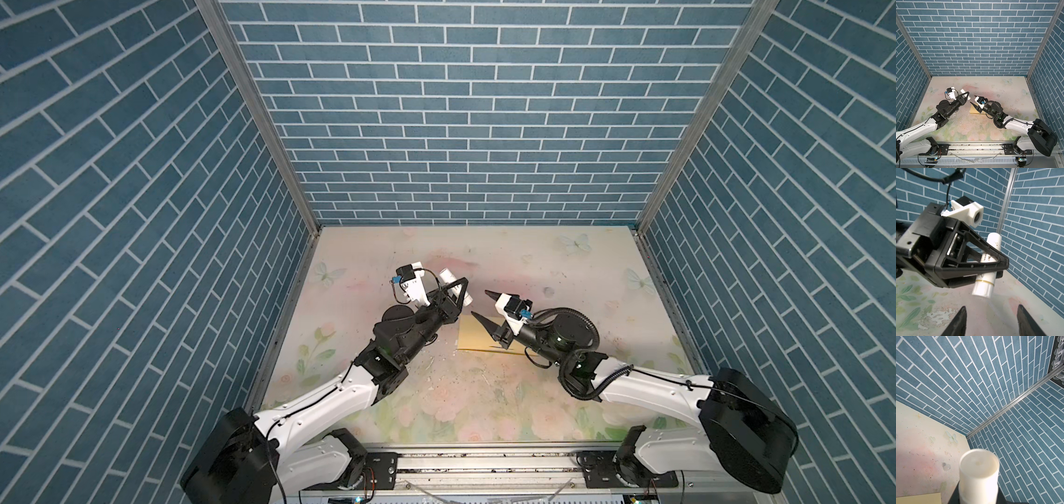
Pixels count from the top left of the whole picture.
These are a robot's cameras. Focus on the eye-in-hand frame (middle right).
[INFO] the white tube at column 994, row 240 forward distance from tips along the gripper's pointing direction: 7.4 centimetres
[INFO] Cam-frame fingertip up/down to face the white tube at column 994, row 240: Up
